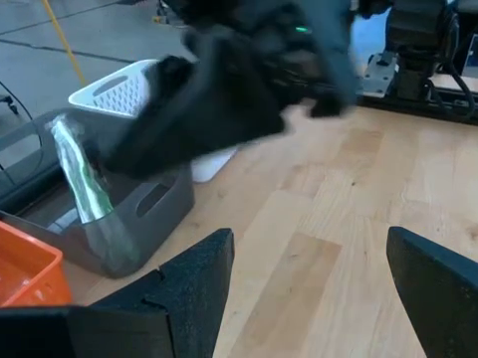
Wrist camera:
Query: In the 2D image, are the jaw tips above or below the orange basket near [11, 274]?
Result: Above.
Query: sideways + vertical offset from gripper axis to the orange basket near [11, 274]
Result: 25.2 cm left and 12.2 cm down.
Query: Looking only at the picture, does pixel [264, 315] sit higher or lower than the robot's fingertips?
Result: Lower.
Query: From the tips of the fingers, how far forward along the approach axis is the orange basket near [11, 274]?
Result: 14.5 cm.
